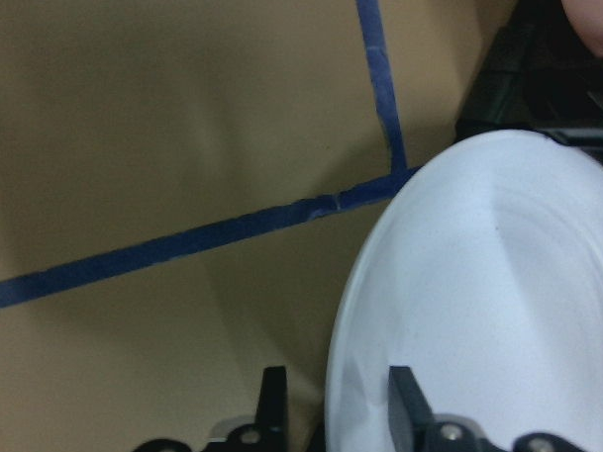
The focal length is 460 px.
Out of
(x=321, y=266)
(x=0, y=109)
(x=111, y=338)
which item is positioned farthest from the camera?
(x=321, y=266)

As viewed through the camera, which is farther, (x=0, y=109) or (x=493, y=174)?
(x=493, y=174)

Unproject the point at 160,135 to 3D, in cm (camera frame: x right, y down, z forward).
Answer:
(-5.3, -3.4, 17.3)

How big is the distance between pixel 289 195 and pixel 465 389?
11.2 centimetres

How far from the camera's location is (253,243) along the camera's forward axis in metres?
0.19

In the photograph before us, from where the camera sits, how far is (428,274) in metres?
0.19

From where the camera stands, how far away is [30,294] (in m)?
0.17

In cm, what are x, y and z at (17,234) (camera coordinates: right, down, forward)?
(-10.2, 0.3, 16.4)

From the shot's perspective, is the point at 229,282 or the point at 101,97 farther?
the point at 229,282

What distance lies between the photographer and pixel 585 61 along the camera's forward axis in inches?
6.90

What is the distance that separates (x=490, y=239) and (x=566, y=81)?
2.73 inches

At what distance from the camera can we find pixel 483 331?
0.20m

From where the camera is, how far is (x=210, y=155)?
0.18 metres

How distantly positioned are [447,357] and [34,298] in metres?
0.16

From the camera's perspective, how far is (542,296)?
0.679ft

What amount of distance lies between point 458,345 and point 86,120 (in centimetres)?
17.2

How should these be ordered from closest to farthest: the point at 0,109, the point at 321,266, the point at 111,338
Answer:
the point at 0,109 < the point at 111,338 < the point at 321,266

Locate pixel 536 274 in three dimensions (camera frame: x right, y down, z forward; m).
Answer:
(0.105, 0.022, 0.205)

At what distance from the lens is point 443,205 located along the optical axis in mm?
182

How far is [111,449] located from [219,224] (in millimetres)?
101

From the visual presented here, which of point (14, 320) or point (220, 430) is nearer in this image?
point (14, 320)

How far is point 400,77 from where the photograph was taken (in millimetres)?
198

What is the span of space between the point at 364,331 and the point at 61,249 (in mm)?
116
